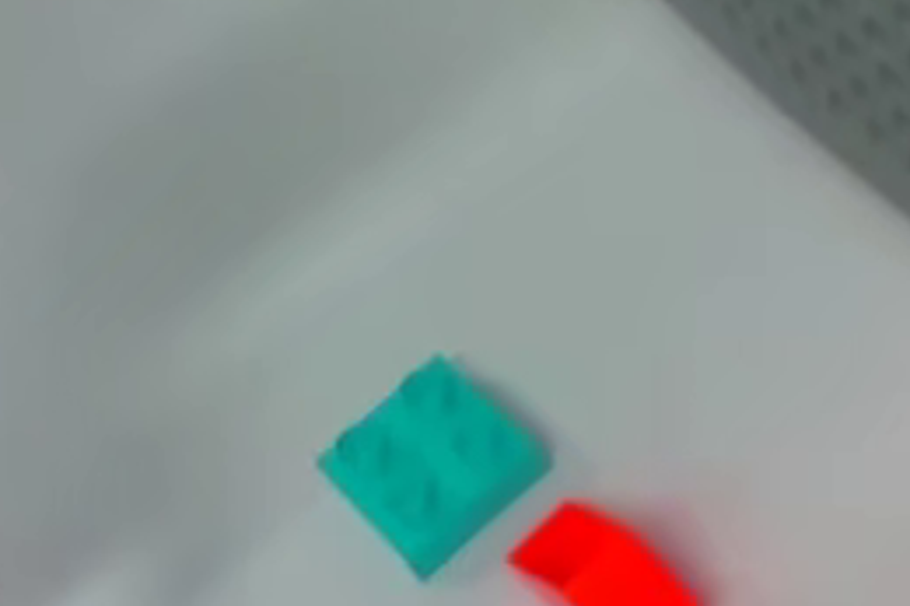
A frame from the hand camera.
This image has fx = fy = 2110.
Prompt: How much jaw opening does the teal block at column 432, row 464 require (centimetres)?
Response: 3.4cm

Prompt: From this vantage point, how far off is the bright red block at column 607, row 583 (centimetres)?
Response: 34.4cm

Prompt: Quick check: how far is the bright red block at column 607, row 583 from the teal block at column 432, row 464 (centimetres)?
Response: 4.9cm

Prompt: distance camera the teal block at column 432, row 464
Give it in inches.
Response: 15.1in

